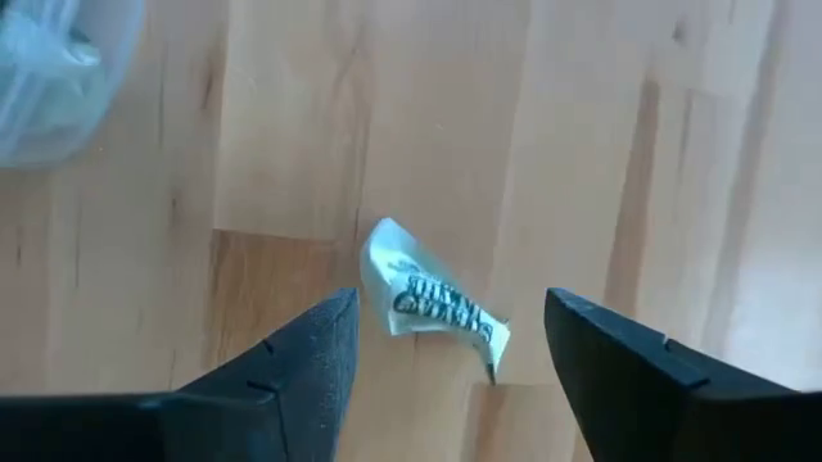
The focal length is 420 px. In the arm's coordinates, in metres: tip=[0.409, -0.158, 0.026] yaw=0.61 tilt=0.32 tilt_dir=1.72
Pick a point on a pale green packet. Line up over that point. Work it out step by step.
Pale green packet: at (420, 302)
Spot straight below the gripper: (441, 288)
Gap right in the picture: about -0.007 m
Gap up in the picture: about -0.003 m
Picture right, in the arm's axes = (cos(yaw), sin(yaw)) = (cos(0.61), sin(0.61)) = (0.820, 0.573)
Picture up, in the arm's axes = (-sin(yaw), cos(yaw)) = (-0.573, 0.820)
Move = gap right * picture right + gap up * picture up = -0.007 * (0.820, 0.573) + (-0.003) * (-0.573, 0.820) = (-0.004, -0.006) m
Goal = tip + move = (0.409, -0.158) + (-0.004, -0.006) = (0.405, -0.164) m
Distance to move = sqrt((-0.004)^2 + (-0.006)^2) = 0.007 m
Lined up to begin with (within 0.02 m)? 0.007 < 0.02, so yes
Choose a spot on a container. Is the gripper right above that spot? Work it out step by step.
Container: at (107, 19)
Spot straight below the gripper: (441, 288)
Gap right in the picture: about -0.093 m
Gap up in the picture: about 0.078 m
Picture right, in the arm's axes = (cos(yaw), sin(yaw)) = (cos(0.61), sin(0.61)) = (0.820, 0.573)
Picture up, in the arm's axes = (-sin(yaw), cos(yaw)) = (-0.573, 0.820)
Move = gap right * picture right + gap up * picture up = -0.093 * (0.820, 0.573) + 0.078 * (-0.573, 0.820) = (-0.121, 0.011) m
Goal = tip + move = (0.409, -0.158) + (-0.121, 0.011) = (0.288, -0.147) m
Distance to move = sqrt((-0.121)^2 + 0.011^2) = 0.121 m
Lined up (within 0.02 m)? 0.121 >= 0.02, so no
